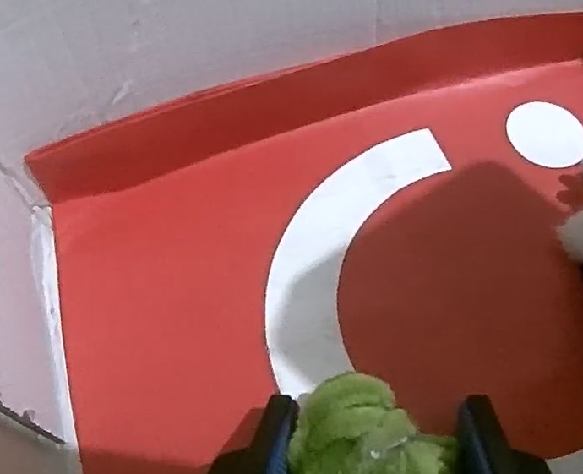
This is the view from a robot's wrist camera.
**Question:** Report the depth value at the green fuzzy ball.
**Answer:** Close to 0.097 m.

